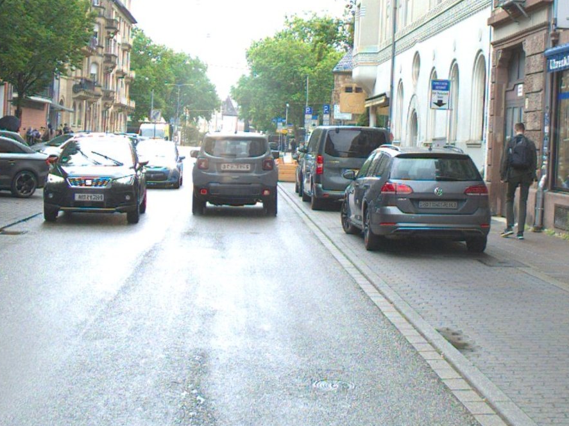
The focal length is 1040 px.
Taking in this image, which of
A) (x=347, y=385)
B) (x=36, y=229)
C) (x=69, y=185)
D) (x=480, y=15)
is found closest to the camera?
(x=347, y=385)

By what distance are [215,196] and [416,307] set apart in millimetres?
11151

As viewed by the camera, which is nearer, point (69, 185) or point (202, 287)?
point (202, 287)

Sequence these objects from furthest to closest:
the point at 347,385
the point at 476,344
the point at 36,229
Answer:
the point at 36,229 > the point at 476,344 > the point at 347,385

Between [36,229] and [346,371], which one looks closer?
[346,371]

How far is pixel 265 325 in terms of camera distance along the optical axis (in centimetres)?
880

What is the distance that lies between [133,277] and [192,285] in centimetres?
87

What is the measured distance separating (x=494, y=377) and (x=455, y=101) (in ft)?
73.0

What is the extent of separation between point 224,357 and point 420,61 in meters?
26.5

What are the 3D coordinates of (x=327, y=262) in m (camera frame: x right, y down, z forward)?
(0.56, 0.61, 13.54)

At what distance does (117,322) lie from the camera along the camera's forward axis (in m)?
8.73

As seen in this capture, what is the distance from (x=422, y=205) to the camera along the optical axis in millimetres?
14260

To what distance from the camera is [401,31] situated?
36852 millimetres

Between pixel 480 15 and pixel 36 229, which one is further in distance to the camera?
pixel 480 15

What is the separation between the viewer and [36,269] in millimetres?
11988

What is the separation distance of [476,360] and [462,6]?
20.8m

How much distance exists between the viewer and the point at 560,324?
9.05 m

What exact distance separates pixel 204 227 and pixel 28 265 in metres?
6.14

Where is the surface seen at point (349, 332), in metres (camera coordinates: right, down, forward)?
(0.53, 0.92, 8.52)

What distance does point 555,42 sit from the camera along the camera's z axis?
19.1 m

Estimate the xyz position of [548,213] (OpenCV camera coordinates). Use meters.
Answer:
(4.84, 0.00, 19.08)

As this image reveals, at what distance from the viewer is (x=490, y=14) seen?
2422 centimetres

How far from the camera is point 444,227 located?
1413 centimetres
